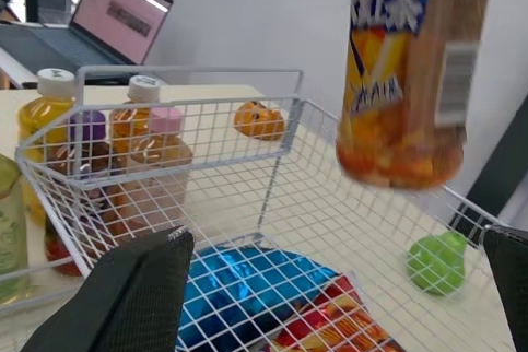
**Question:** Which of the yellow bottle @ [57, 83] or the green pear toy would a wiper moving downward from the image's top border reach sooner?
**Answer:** the yellow bottle

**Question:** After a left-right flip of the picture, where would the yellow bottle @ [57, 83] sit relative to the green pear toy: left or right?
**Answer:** right

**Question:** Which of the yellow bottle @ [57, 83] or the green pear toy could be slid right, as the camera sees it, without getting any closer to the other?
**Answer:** the green pear toy

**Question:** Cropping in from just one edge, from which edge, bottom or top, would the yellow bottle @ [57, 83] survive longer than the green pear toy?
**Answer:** bottom

